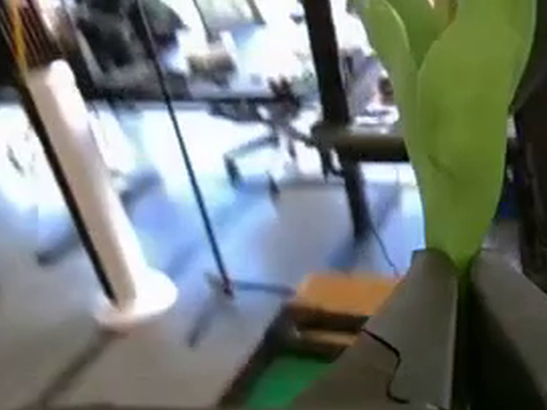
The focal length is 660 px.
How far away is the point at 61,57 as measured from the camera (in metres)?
2.307

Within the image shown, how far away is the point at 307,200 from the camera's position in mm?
2950

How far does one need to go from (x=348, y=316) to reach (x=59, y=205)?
112.83 inches

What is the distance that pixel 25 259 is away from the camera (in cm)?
308.8

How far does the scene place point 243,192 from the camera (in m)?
3.169

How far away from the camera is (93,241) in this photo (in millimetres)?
2445

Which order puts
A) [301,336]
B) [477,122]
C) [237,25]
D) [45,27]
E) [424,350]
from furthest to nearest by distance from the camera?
[237,25] → [45,27] → [301,336] → [477,122] → [424,350]

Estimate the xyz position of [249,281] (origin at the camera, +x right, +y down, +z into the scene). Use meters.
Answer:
(-0.077, 0.285, 2.535)

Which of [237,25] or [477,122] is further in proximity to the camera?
[237,25]

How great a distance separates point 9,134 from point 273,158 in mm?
1852

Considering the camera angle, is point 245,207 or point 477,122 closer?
point 477,122

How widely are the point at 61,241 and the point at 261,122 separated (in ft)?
3.486

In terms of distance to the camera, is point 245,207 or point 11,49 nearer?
point 11,49

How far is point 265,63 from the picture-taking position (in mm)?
2307

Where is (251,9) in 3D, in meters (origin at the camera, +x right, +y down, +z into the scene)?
(-0.095, -0.917, 3.082)

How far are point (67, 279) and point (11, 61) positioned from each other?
0.943 meters

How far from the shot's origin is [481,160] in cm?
10.8

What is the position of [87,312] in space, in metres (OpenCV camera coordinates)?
(-0.670, 0.393, 2.630)

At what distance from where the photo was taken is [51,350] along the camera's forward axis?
2.471 meters

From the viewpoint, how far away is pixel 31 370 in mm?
2396

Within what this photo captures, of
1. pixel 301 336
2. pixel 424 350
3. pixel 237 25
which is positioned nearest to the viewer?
pixel 424 350

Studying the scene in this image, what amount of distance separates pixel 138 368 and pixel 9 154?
2363 mm

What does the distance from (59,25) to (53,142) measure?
41.1cm
